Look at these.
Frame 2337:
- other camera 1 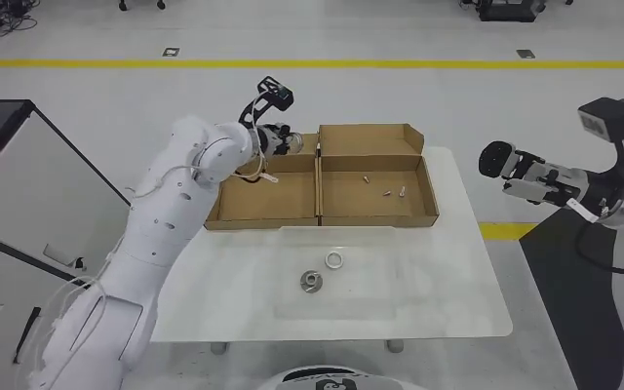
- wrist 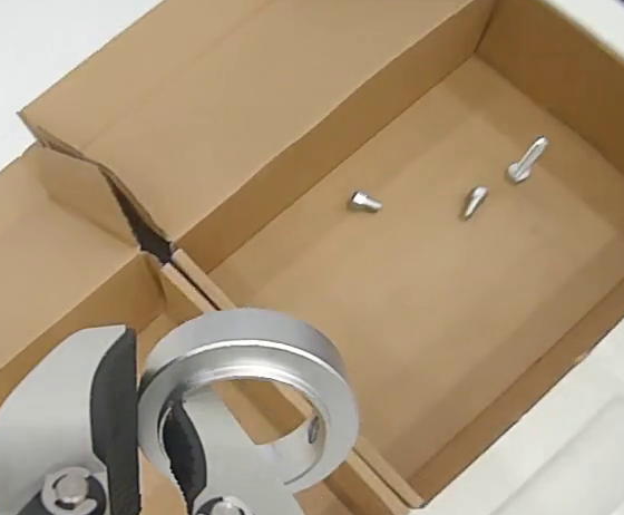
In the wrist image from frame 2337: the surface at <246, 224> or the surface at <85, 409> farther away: surface at <246, 224>
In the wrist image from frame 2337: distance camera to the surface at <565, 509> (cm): 36.2
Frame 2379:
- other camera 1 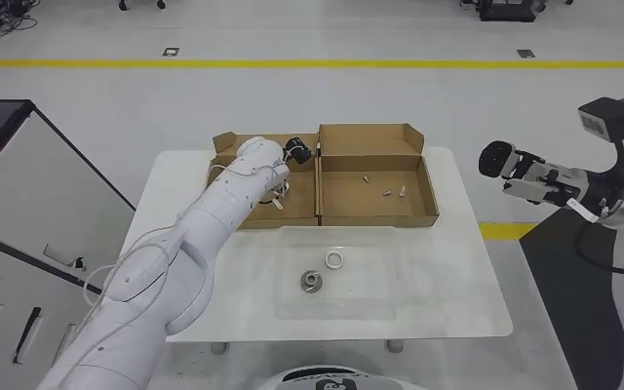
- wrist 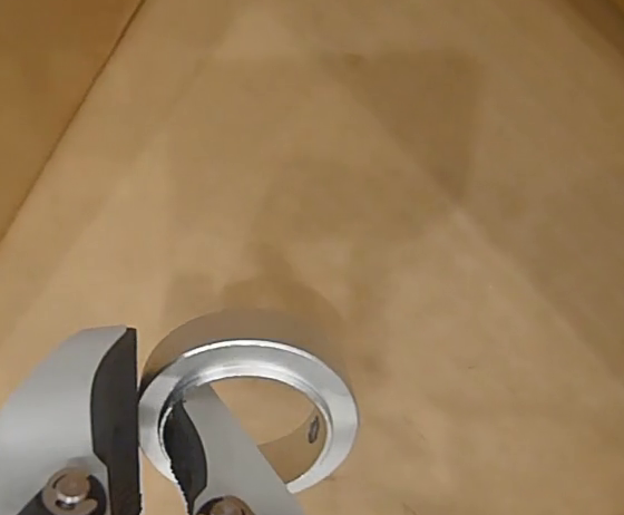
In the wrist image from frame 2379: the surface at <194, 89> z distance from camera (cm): 14.5
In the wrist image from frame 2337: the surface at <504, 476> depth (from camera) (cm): 37.8
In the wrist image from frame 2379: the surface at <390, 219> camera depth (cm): 14.6
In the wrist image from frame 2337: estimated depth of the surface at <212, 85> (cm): 48.3
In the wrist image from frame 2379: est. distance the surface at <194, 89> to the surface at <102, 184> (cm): 3.7
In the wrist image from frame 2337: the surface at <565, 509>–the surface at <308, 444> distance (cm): 30.8
